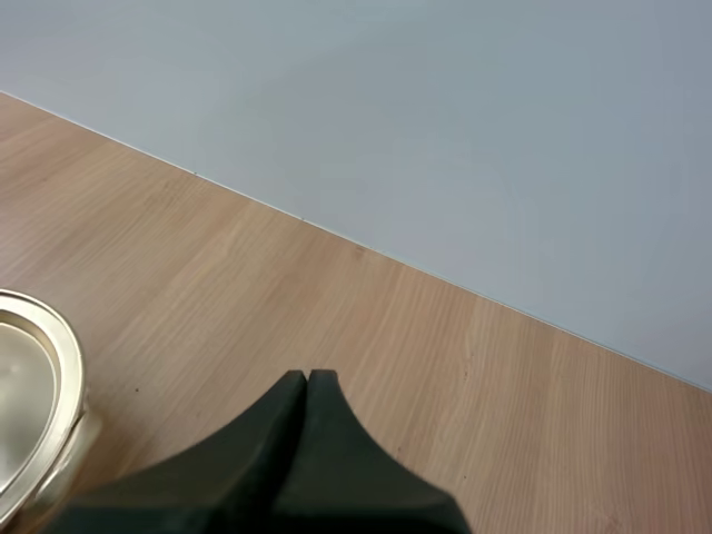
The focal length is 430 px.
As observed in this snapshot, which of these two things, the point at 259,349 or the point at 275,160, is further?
the point at 275,160

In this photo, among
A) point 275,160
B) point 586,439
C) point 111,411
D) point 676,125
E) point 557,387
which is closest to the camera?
point 676,125

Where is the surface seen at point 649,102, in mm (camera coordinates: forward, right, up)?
(272, 185, 107)

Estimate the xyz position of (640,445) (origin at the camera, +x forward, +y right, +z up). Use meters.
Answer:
(0.367, 0.242, -0.150)

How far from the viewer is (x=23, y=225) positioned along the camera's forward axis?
0.41m

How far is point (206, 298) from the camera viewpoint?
1.276 ft

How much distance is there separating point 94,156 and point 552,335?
0.53 meters

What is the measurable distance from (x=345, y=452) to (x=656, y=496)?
1.279 feet

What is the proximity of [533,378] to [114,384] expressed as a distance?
13.88 inches

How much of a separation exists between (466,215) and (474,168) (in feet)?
0.16

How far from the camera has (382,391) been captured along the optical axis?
360 millimetres

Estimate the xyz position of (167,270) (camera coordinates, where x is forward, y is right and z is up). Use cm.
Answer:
(40.1, -17.9, 0.0)

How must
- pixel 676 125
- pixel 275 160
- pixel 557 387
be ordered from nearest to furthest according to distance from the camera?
pixel 676 125 < pixel 557 387 < pixel 275 160

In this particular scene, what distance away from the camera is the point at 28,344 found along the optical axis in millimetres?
266

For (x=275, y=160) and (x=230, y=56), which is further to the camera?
(x=275, y=160)

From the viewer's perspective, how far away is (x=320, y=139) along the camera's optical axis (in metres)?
0.39

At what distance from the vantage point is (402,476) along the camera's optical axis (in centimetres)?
6.3

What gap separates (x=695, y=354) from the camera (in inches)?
15.46

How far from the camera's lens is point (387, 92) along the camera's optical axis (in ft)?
1.10

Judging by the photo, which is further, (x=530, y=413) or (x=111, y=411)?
(x=530, y=413)

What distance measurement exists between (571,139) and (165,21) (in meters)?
0.35

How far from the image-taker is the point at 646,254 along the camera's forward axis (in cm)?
34.4

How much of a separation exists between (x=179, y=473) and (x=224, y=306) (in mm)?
341
